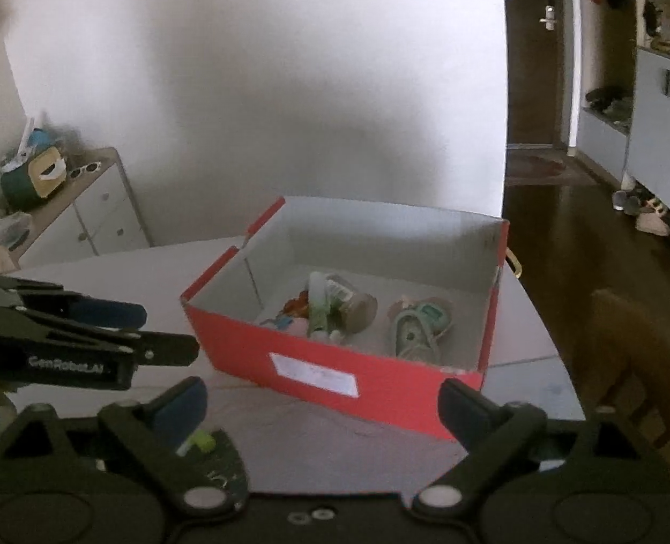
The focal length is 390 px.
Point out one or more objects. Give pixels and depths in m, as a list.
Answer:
- dresser (92, 214): 1.016 m

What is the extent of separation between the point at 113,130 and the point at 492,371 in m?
1.30

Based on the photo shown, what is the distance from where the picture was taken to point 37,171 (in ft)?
2.90

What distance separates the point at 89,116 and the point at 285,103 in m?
0.67

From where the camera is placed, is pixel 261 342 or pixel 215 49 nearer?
pixel 261 342

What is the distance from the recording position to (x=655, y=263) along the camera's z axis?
59.93 inches

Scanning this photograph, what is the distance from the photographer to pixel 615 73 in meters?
2.04

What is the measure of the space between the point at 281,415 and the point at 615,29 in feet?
10.01

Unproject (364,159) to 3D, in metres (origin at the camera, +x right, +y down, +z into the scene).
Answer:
(0.092, -0.350, 1.215)

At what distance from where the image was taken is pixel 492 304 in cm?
30.4

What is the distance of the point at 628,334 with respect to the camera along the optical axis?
0.38 meters

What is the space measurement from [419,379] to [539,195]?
225.2 cm

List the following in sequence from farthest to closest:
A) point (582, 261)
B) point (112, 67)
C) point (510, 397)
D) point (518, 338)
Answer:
point (582, 261) → point (112, 67) → point (518, 338) → point (510, 397)

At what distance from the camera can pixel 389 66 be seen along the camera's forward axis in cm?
103.4

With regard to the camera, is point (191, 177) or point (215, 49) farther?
point (191, 177)

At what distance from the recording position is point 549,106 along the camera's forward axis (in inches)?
96.71

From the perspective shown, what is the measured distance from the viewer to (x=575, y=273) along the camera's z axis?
157.0 cm

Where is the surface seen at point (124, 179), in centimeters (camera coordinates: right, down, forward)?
(-71.5, -32.2, 120.3)
